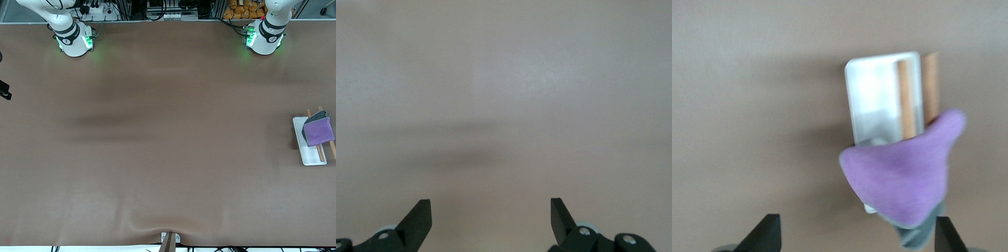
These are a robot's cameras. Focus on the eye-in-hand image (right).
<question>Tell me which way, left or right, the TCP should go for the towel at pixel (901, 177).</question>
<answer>right</answer>
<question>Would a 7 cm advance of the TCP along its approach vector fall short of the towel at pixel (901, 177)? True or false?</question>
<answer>true</answer>
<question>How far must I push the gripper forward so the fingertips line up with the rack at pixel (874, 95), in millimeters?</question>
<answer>226 mm</answer>
